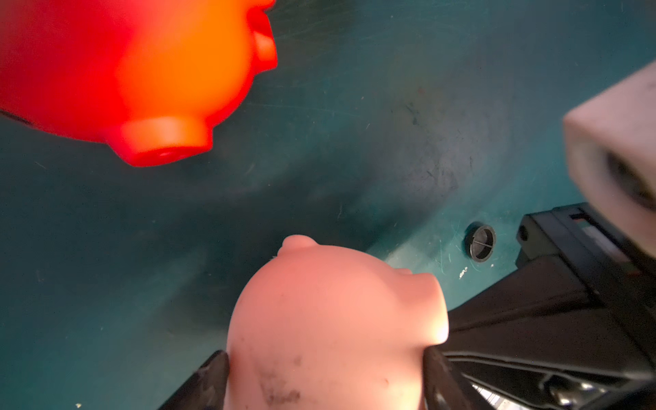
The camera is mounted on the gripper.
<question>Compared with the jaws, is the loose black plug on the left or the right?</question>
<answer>Right.</answer>
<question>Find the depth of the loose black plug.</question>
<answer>21.9 cm.</answer>
